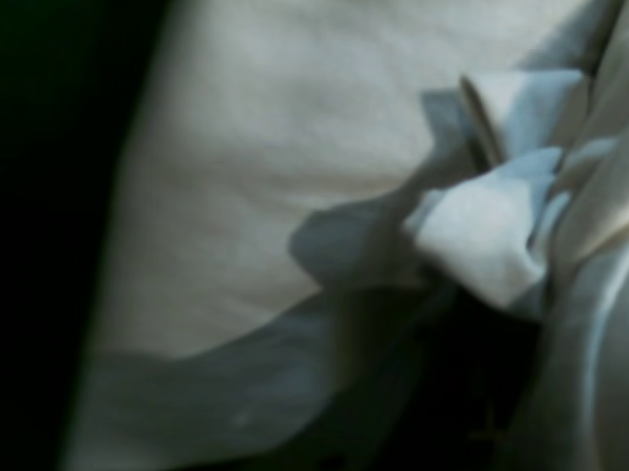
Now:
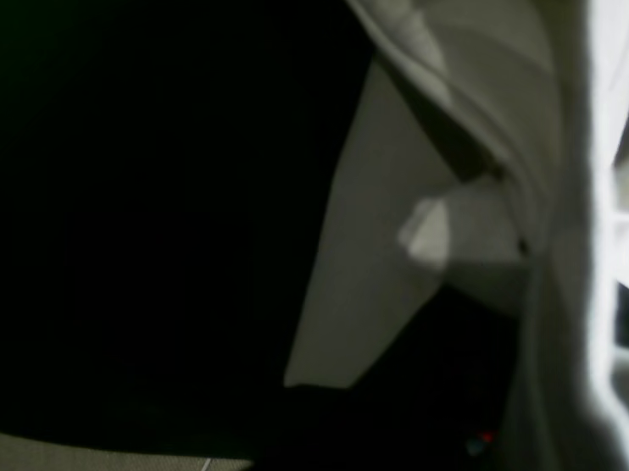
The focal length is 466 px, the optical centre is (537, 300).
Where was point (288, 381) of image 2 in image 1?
[58, 470]
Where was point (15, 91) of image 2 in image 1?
out of view
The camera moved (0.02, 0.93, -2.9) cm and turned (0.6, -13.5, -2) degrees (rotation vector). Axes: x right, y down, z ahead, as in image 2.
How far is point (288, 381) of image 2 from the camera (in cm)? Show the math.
Match in image 1: (58, 470)
Lens distortion: too large to triangulate
Depth ≈ 15.5 cm
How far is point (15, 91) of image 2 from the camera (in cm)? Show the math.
Match in image 1: out of view, so can't triangulate
Depth ≈ 10.9 cm
